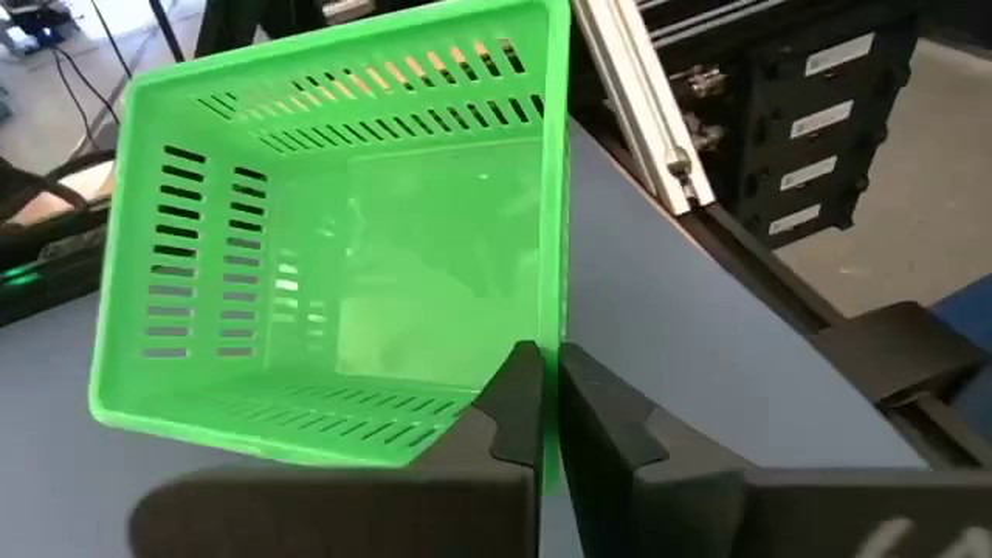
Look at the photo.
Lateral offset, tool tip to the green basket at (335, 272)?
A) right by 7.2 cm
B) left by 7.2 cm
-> B
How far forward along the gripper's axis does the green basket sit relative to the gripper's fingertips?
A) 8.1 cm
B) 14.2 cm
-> A
